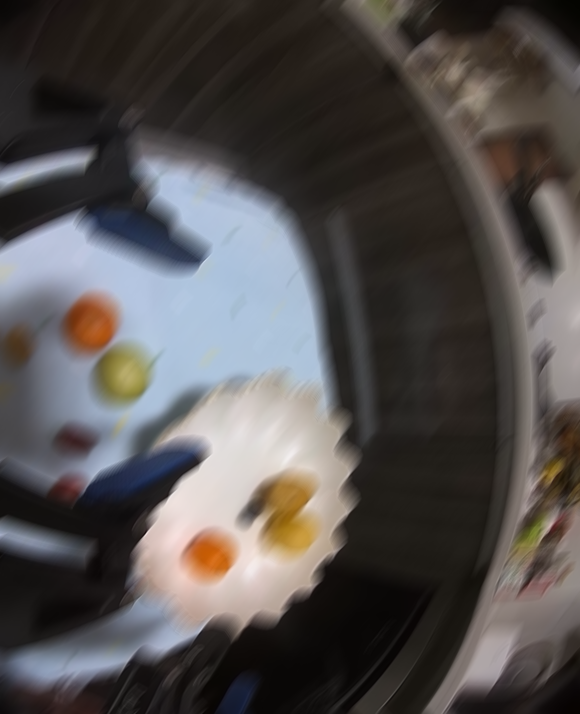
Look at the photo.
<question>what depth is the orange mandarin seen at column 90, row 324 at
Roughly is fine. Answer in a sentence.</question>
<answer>Measured from the camera, the orange mandarin seen at column 90, row 324 is 17 cm away.</answer>
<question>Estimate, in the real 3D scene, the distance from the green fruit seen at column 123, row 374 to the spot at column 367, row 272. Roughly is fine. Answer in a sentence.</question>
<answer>The segment joining the green fruit seen at column 123, row 374 and the spot at column 367, row 272 has a length of 57 cm.</answer>
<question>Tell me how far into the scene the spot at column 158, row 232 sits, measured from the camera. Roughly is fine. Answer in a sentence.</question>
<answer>The spot at column 158, row 232 has a depth from the camera of 8 cm.</answer>
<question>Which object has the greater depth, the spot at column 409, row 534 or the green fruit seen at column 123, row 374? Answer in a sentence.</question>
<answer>Comparing how far the spot at column 409, row 534 and the green fruit seen at column 123, row 374 are from the camera, the farther is the spot at column 409, row 534.</answer>
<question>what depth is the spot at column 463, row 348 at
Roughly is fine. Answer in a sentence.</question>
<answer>The depth of the spot at column 463, row 348 is 49 cm.</answer>
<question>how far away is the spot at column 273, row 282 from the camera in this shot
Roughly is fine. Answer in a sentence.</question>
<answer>Measured from the camera, the spot at column 273, row 282 is 36 cm away.</answer>
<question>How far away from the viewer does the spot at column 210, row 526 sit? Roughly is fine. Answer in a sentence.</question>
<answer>The camera depth at the spot at column 210, row 526 is 25 cm.</answer>
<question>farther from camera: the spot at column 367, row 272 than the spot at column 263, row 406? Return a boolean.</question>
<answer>true</answer>
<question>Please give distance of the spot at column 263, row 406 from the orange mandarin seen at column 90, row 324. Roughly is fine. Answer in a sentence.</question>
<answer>distance from the spot at column 263, row 406 to the orange mandarin seen at column 90, row 324 is roughly 19 cm</answer>
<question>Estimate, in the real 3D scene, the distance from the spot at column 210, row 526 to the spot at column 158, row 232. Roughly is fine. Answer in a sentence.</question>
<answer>The real-world distance between the spot at column 210, row 526 and the spot at column 158, row 232 is approximately 28 cm.</answer>
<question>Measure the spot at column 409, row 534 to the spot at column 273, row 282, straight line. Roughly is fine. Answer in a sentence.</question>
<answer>From the spot at column 409, row 534 to the spot at column 273, row 282 it is 68 cm.</answer>
